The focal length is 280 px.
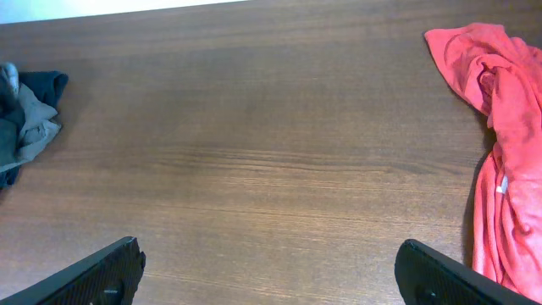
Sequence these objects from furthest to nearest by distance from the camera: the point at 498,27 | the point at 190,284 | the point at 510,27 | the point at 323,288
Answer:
the point at 510,27, the point at 498,27, the point at 190,284, the point at 323,288

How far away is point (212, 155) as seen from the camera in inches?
18.35

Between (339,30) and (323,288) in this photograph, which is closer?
(323,288)

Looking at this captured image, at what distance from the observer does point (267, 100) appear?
499mm

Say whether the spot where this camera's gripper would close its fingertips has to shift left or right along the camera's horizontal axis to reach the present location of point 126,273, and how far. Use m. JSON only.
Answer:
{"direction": "left", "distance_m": 0.045}

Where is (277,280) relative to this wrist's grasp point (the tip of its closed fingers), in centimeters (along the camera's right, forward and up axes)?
(1.2, 27.1, -13.6)

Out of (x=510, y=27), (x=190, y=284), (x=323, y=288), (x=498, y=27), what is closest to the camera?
(x=323, y=288)

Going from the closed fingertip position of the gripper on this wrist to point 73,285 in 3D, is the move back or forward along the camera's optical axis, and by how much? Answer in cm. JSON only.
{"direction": "back", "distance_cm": 3.2}

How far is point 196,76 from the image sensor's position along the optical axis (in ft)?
1.811

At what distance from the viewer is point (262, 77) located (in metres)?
0.524

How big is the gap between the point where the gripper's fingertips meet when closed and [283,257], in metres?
0.304

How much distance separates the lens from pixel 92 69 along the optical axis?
61.6 centimetres

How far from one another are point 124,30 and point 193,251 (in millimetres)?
565

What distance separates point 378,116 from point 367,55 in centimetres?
13.4

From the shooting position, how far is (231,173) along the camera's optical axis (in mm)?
446

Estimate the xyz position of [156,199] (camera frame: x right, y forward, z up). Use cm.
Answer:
(-18.3, 44.7, -7.8)

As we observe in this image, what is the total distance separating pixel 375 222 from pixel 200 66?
438mm

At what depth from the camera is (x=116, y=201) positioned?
457 mm

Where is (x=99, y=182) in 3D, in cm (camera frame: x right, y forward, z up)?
(-29.7, 47.9, -5.4)

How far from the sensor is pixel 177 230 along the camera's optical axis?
16.48 inches

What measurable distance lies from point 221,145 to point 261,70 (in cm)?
17.1

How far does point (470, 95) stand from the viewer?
1.368 feet

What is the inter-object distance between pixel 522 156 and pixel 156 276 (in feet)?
1.715

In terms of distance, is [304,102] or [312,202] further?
[304,102]

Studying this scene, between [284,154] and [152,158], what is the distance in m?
0.233

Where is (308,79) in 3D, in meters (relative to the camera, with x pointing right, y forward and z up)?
(0.074, 0.504, 0.133)

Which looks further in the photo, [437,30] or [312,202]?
[437,30]
